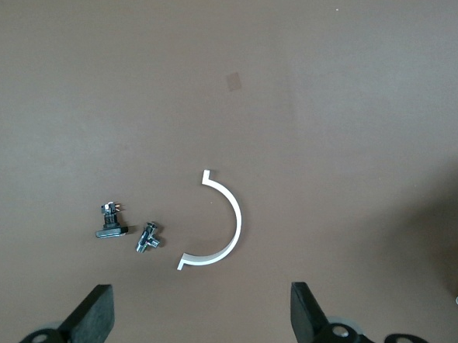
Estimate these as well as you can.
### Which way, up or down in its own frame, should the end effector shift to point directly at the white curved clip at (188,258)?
down

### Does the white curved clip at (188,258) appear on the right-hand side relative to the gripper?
nope

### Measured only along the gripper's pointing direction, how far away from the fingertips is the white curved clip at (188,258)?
396 mm

